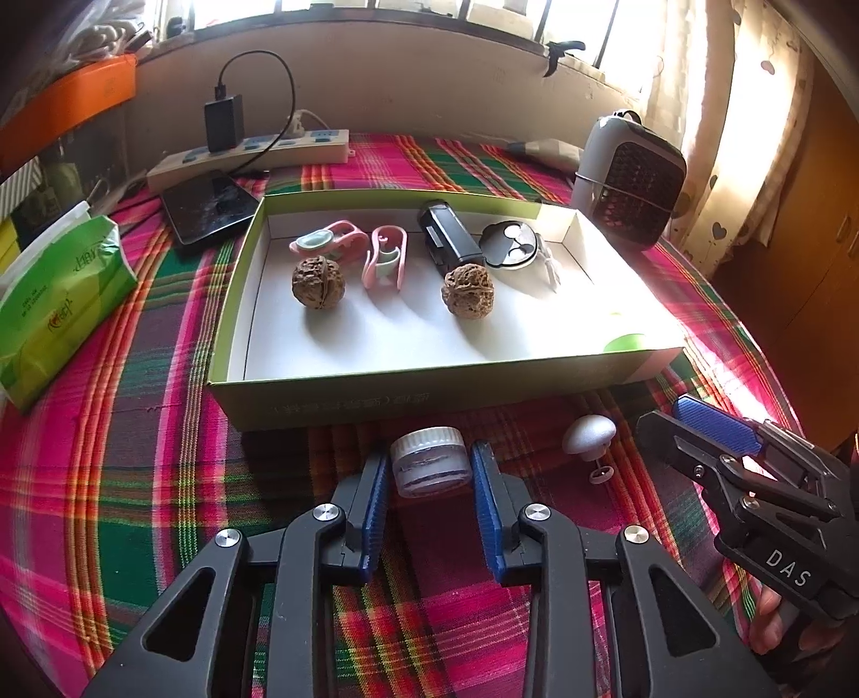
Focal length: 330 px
the small white-lidded jar - width: 2.6 cm.
the small white-lidded jar at (429, 459) distance from the green-rimmed box at (429, 394): 2.7 cm.
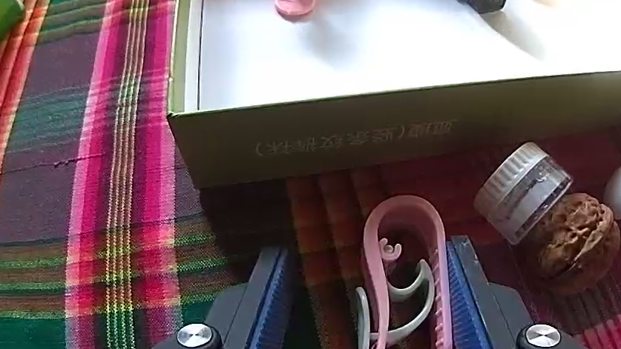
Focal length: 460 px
the small jar - width: 2.6 cm.
the green-walled white box at (442, 126) distance from the small jar at (520, 189): 3.1 cm.
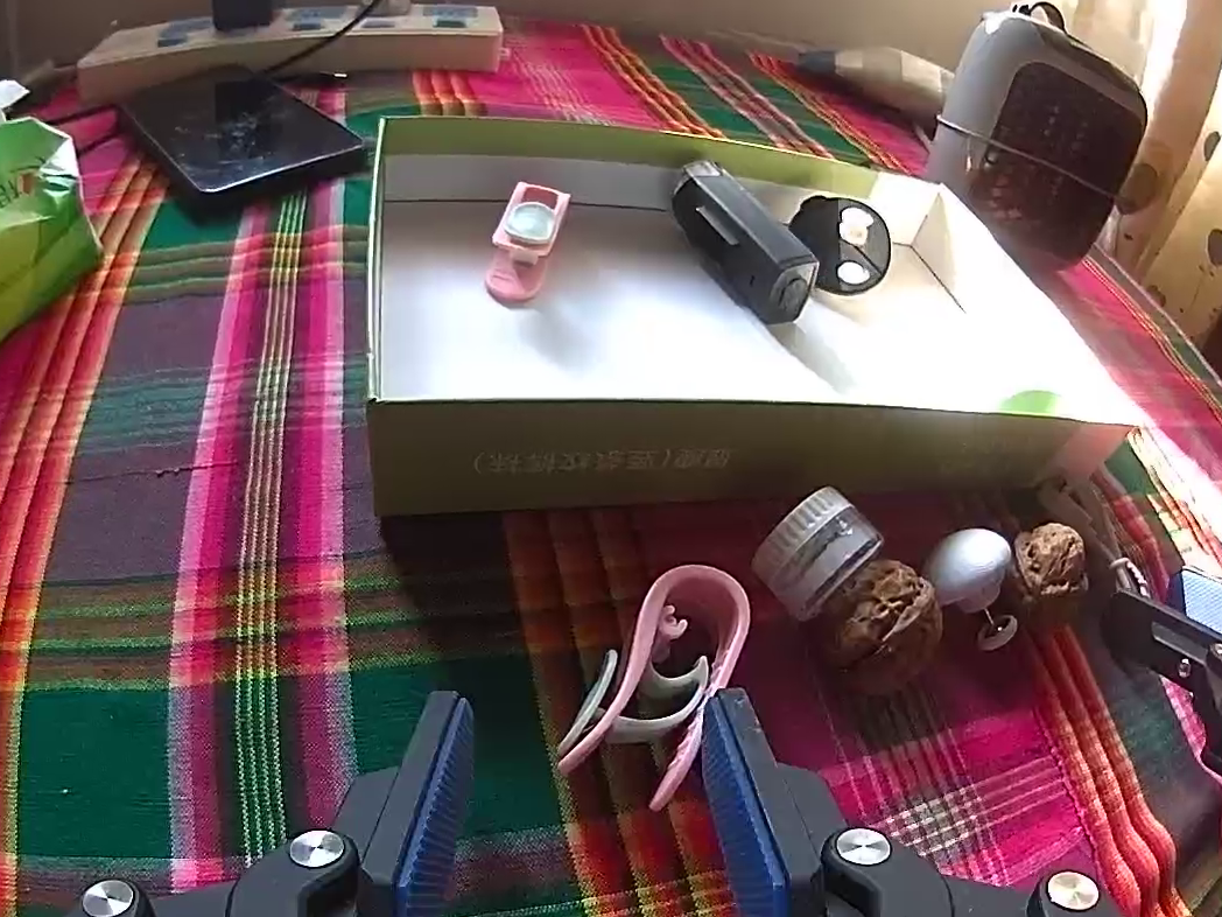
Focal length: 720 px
the pink clip at (681, 669) distance from the small jar at (821, 552): 3.9 cm.
